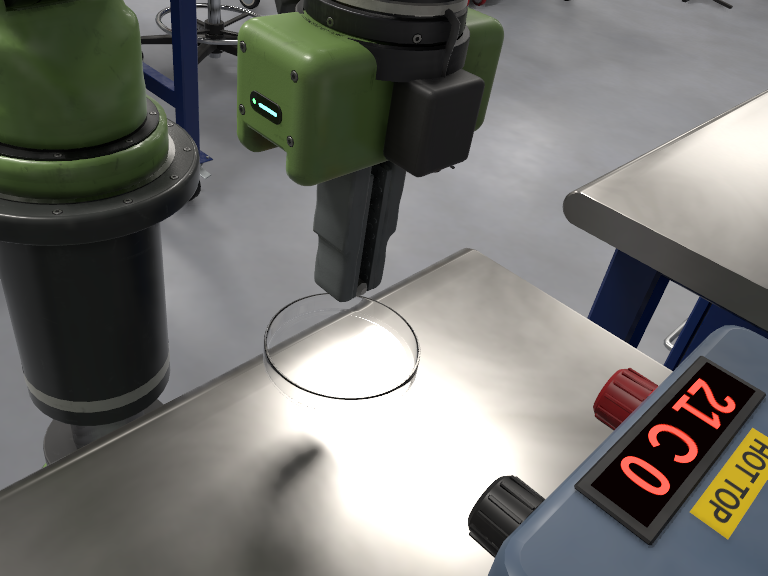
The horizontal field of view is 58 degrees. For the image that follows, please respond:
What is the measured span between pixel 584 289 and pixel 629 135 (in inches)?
50.67

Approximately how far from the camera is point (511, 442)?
1.205ft

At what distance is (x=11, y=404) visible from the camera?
145.4 centimetres

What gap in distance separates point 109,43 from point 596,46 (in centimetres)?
409.4

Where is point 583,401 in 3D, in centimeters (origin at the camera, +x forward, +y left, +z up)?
(39.9, -11.5, -6.5)

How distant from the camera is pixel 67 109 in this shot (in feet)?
1.299

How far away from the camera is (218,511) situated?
31.1 centimetres

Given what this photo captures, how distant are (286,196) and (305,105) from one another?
2051 mm

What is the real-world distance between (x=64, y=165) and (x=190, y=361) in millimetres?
1272

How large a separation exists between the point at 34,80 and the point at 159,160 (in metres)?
0.090

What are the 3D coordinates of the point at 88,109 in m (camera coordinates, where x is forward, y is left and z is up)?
(0.404, 0.171, 0.104)

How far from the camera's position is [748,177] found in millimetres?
678

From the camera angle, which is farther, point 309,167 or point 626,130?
point 626,130

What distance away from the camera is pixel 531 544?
0.222m

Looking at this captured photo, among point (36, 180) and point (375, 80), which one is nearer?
point (375, 80)

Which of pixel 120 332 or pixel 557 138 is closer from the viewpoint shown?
pixel 120 332

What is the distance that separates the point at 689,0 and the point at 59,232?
5.889m

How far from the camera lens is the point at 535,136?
291.1cm

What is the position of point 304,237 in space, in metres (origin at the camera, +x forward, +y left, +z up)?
(2.088, 0.239, 0.152)

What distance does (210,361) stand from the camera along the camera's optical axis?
5.349 ft

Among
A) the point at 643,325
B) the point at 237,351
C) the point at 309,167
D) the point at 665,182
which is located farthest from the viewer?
the point at 237,351

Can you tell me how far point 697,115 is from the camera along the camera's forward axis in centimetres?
337.4

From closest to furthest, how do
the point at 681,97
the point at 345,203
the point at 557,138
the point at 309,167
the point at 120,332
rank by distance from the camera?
1. the point at 309,167
2. the point at 345,203
3. the point at 120,332
4. the point at 557,138
5. the point at 681,97
